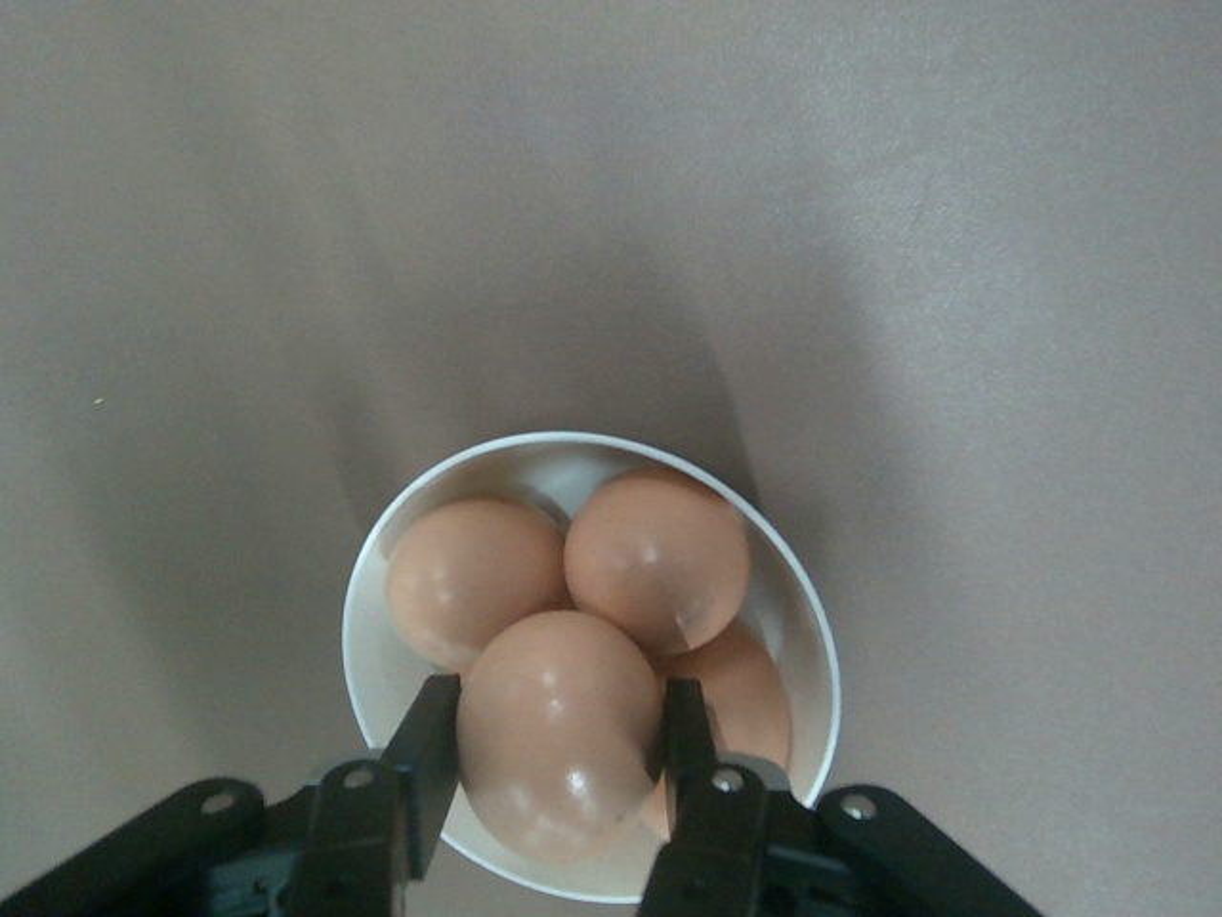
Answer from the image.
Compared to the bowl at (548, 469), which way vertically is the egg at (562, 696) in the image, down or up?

Down.

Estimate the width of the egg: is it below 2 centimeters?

No.

